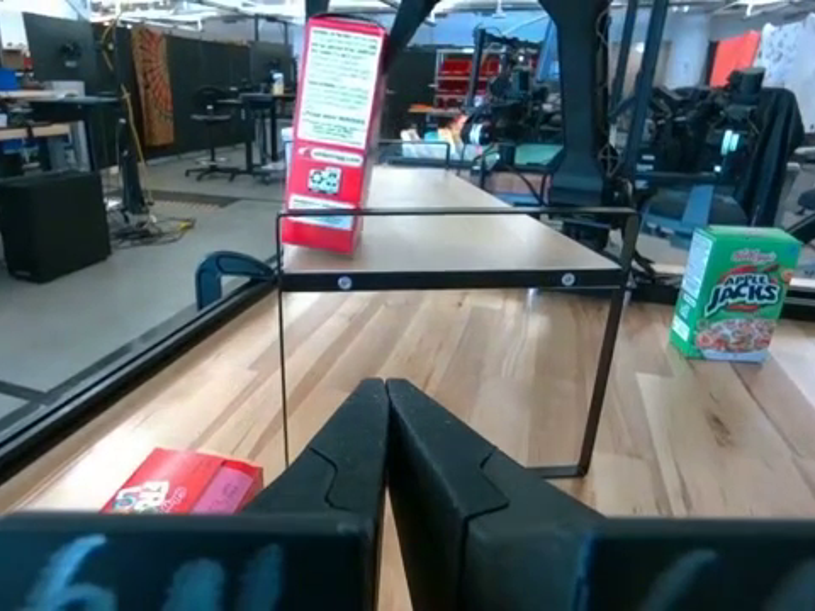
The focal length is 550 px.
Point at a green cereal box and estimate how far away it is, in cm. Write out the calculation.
Position in the image: (741, 257)
Edges: (717, 359), (750, 227)
Apparent size = sqrt((750 - 717)**2 + (359 - 227)**2) = 136 px
Physical size ~ 12.7 cm
Distance = focal length * physical size / apparent size = 550 * 12.7 / 136 = 51.4 cm
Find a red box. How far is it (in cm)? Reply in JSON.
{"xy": [187, 482], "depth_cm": 17.7}
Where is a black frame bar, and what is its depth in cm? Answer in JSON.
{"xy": [613, 277], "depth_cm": 31.4}
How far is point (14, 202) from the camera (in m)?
3.22
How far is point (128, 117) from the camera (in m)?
4.56
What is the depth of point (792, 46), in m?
3.78
